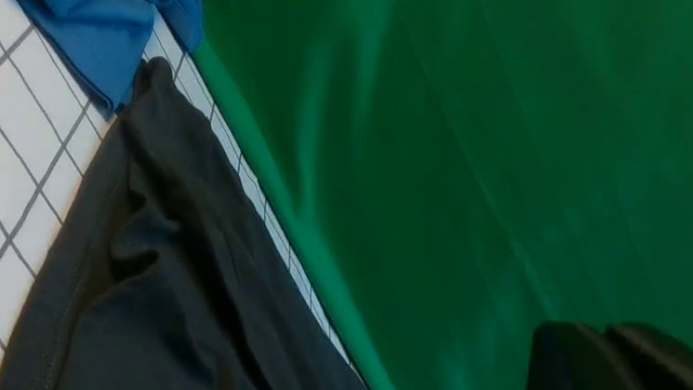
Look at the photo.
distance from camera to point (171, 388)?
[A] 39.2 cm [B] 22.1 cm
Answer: [A]
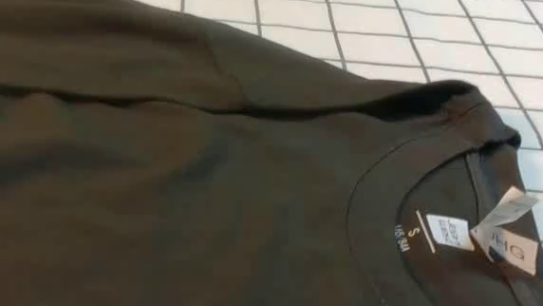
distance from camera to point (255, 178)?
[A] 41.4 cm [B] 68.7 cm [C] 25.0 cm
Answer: [A]
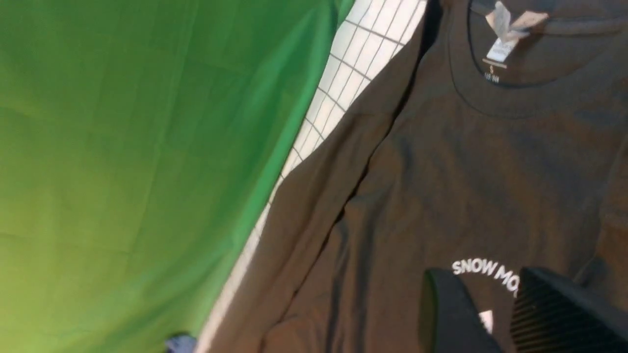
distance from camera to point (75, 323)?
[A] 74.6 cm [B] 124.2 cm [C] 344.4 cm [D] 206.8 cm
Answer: [A]
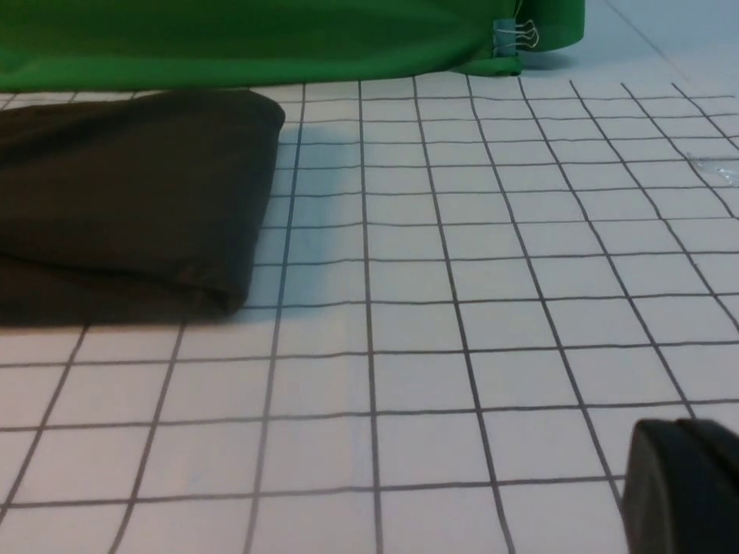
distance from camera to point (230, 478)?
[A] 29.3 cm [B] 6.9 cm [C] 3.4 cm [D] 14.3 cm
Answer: [A]
